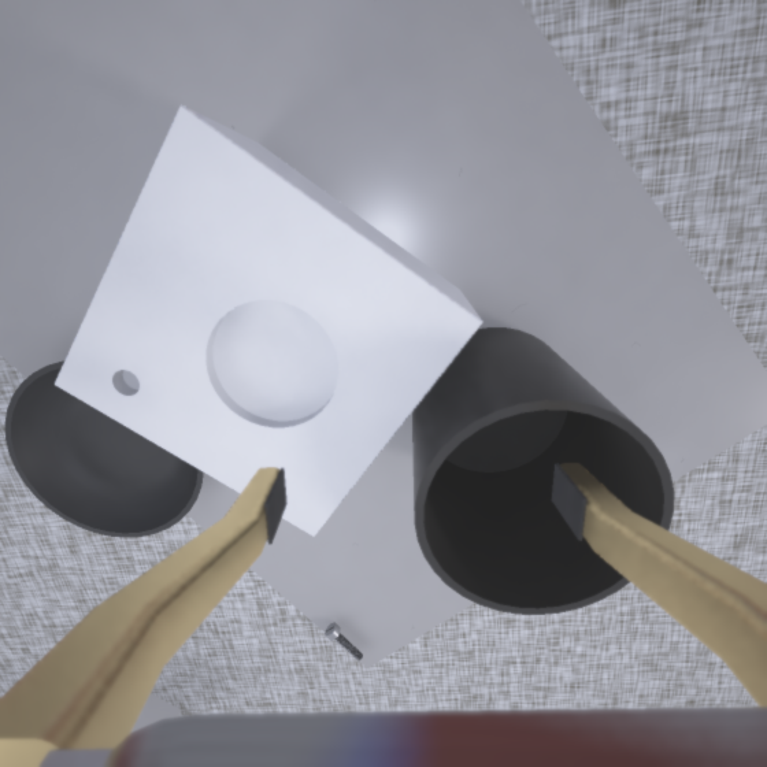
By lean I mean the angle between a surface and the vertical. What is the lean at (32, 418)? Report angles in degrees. 44
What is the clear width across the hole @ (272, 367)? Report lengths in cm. 4.6
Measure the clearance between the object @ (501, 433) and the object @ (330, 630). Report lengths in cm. 13.0
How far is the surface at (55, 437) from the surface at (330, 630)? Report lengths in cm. 19.3
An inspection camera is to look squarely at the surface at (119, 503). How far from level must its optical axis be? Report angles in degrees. 53
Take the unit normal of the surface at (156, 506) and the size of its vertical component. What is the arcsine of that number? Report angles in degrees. 49
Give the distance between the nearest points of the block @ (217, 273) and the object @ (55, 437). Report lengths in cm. 1.2
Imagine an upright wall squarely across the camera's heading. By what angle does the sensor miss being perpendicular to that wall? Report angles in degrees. 20
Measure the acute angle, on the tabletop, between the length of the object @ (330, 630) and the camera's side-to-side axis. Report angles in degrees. 51
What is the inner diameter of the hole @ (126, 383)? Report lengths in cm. 1.0
